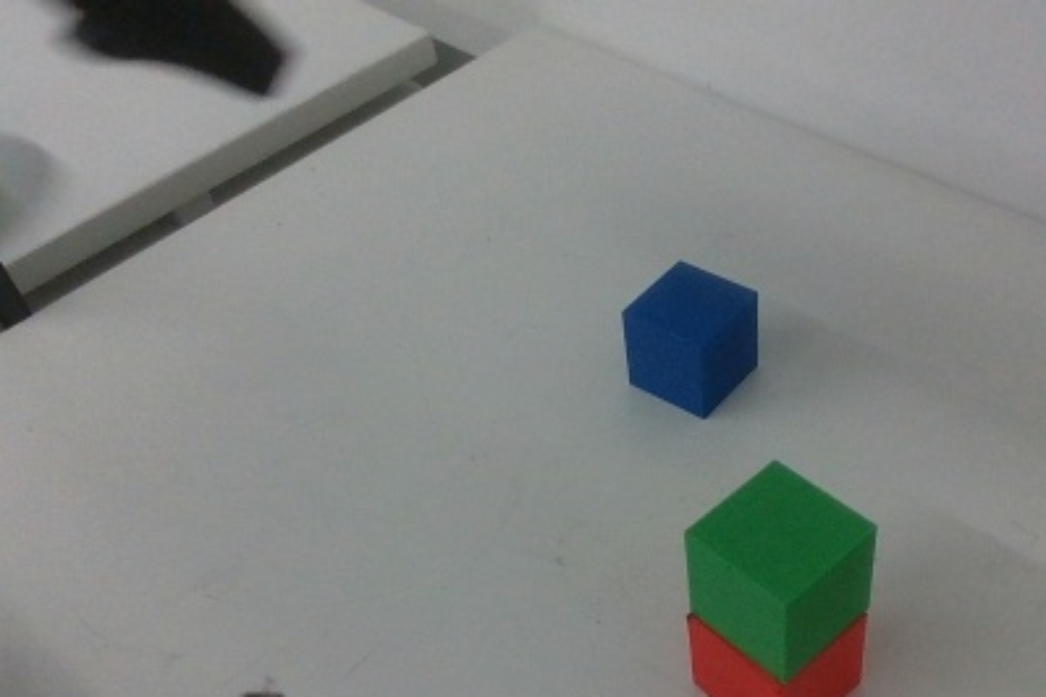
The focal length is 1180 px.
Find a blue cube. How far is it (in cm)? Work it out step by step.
Location: (690, 318)
Endpoints: (662, 396), (718, 278)
Size in the image = √((718 - 662)² + (396 - 278)²) = 131 px
Physical size ≈ 6.6 cm
Depth = focal length × physical size / size in the image = 1180 × 6.6 / 131 = 59.5 cm
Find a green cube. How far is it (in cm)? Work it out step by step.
Location: (777, 546)
Endpoints: (723, 636), (835, 498)
Size in the image = √((835 - 723)² + (636 - 498)²) = 178 px
Physical size ≈ 6.8 cm
Depth = focal length × physical size / size in the image = 1180 × 6.8 / 178 = 45.1 cm
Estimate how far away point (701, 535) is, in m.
0.43
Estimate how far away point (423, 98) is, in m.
0.83
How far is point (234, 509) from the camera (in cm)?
59.9
